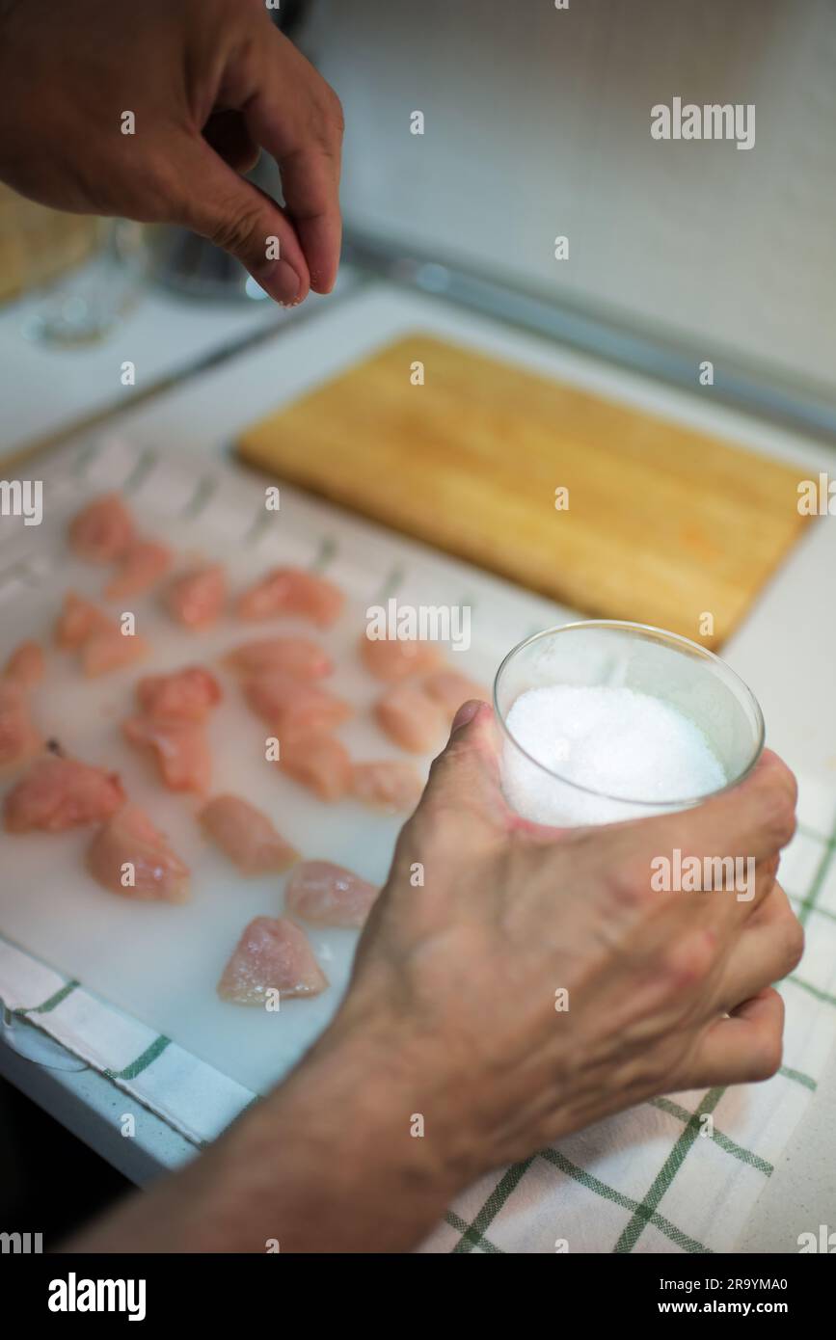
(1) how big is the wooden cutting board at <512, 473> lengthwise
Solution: roughly 26.9 cm
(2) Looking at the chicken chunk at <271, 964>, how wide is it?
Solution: roughly 3.5 cm
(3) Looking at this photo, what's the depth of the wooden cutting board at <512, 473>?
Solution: roughly 77.3 cm
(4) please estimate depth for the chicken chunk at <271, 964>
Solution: roughly 53.0 cm
